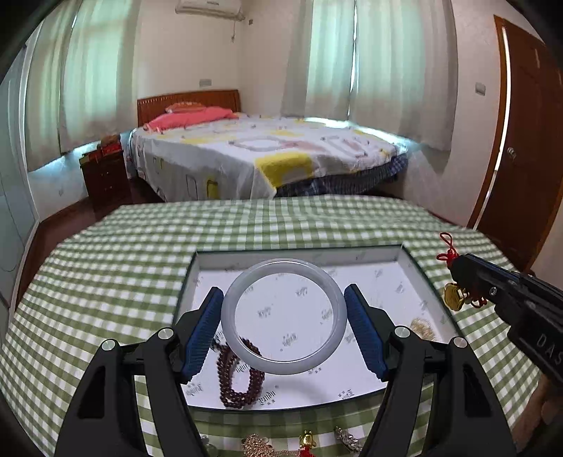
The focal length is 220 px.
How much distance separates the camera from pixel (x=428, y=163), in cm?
Estimated at 136.9 cm.

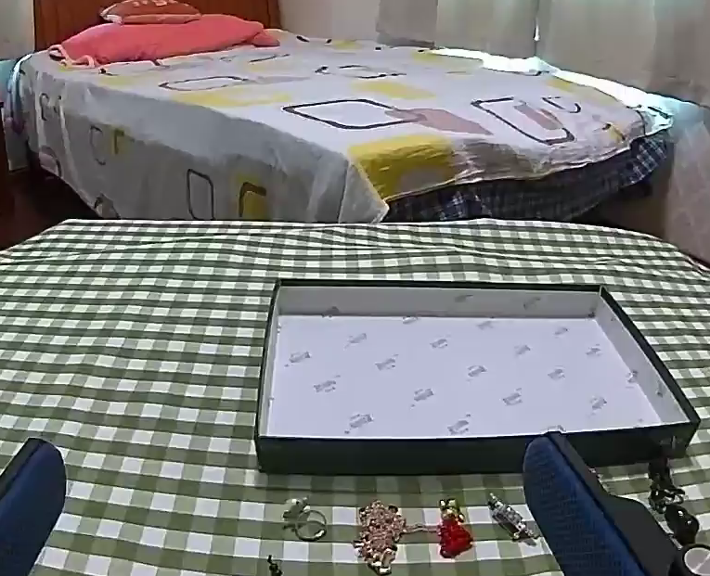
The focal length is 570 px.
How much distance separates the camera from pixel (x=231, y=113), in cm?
Estimated at 99.7 cm.

